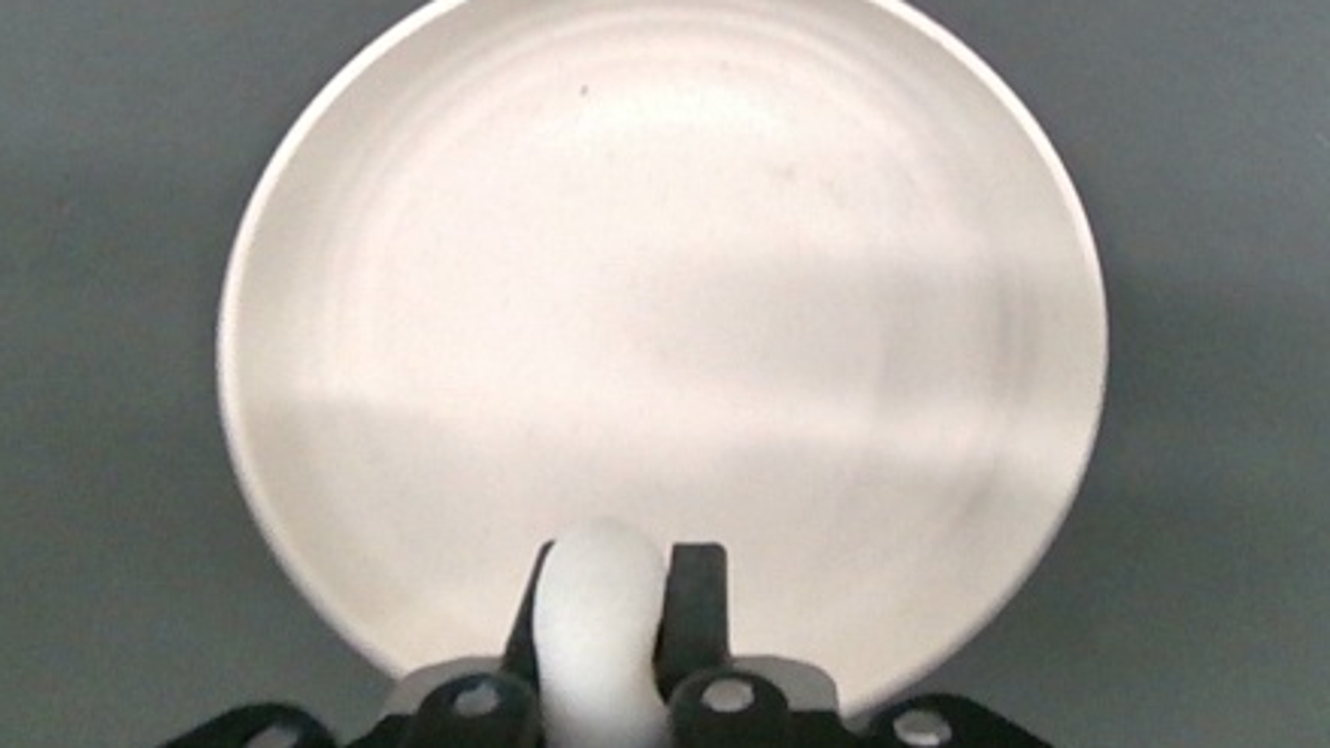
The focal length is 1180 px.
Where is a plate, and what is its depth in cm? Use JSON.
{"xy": [671, 237], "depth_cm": 28.1}
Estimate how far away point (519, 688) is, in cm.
12.1
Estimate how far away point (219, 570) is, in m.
0.307
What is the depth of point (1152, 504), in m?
0.315
